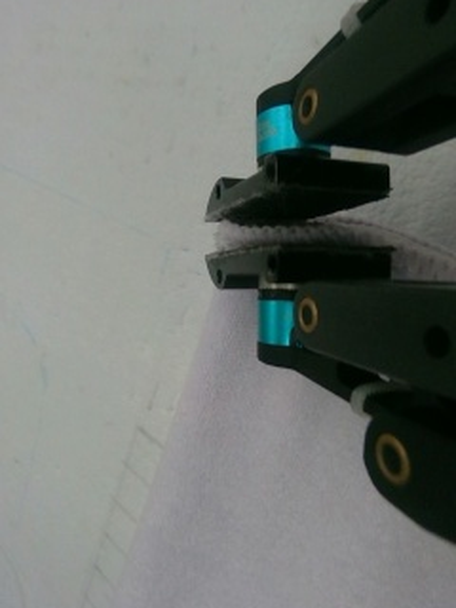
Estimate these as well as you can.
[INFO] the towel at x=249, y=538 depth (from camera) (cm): 14.6
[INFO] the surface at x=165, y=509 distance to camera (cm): 16.7
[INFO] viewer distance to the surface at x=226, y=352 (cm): 14.5
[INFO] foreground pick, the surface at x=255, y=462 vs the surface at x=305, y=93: surface at x=305, y=93
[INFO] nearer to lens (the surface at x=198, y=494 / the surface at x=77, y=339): surface at x=198, y=494
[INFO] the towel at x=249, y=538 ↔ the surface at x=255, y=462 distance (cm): 2.8
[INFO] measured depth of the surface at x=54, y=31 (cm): 18.2
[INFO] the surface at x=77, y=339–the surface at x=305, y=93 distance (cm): 15.6
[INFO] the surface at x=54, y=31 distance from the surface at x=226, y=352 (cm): 16.8
